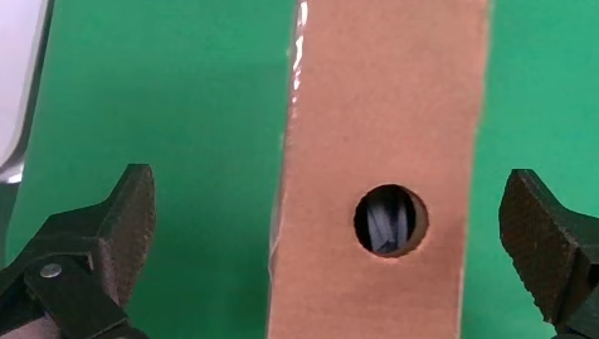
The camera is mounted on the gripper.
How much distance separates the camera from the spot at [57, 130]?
The spot at [57, 130] is at a depth of 40.0 centimeters.

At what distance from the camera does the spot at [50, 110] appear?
The distance between the lens and the spot at [50, 110] is 40.0 centimeters.

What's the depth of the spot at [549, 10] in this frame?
The spot at [549, 10] is at a depth of 37.7 centimeters.

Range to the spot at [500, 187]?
The distance from the camera to the spot at [500, 187] is 37.9 centimeters.

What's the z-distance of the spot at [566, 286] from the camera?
Along the camera's viewing axis, the spot at [566, 286] is 11.8 centimeters out.

